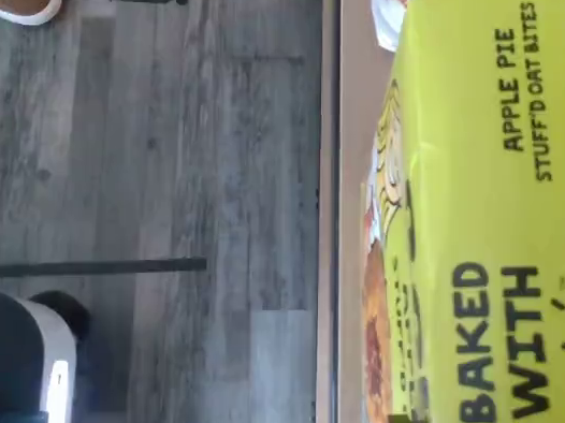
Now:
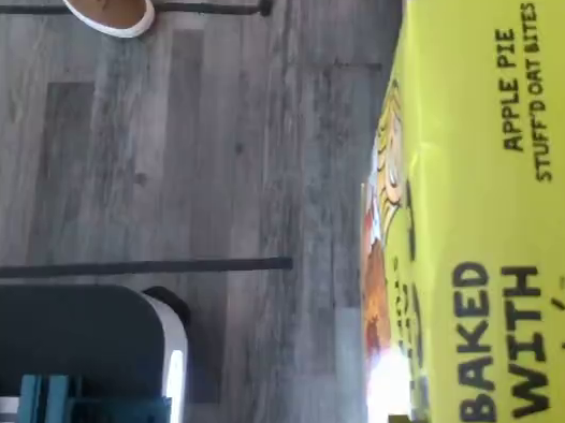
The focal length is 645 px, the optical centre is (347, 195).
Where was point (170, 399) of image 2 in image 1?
[47, 414]
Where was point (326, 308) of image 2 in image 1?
[240, 310]
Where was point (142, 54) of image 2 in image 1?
[48, 42]
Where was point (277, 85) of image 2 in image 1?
[193, 77]
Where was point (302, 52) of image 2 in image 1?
[220, 43]
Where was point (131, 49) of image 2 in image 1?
[36, 37]
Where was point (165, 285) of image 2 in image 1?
[66, 288]
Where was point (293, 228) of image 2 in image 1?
[208, 227]
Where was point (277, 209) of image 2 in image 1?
[191, 208]
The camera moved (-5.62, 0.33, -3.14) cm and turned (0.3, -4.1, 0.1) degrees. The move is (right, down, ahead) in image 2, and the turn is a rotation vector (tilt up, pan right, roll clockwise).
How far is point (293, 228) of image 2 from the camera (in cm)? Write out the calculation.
In image 1: (208, 227)
Lens distortion: small
Without the rotation = (208, 227) rotated by (-0.3, 4.1, -0.1) degrees = (256, 230)
Shift in x = 256 - 293 = -37 px
Pixels from centre = 256 - 347 = -91 px
Depth = (focal length * move right - pixels from centre * move ahead) / shift = (645 * (-5.62) - (-91) * (-3.14)) / (-37) = (-3624.9 - 285.74) / (-37) = -3910.64 / (-37) = 105.7 cm
